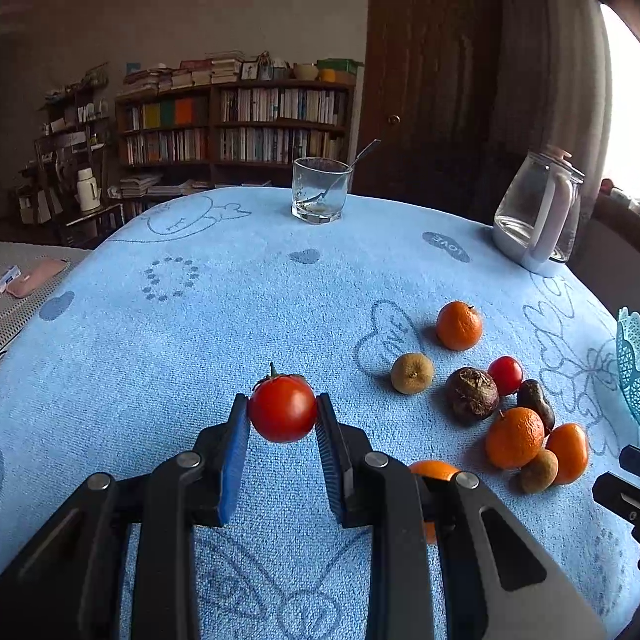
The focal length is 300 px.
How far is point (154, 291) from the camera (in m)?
0.229
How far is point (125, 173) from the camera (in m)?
1.893
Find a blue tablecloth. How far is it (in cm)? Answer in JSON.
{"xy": [187, 345], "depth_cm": 19.2}
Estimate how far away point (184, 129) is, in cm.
162.1
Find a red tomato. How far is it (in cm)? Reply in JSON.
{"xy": [283, 408], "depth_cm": 10.7}
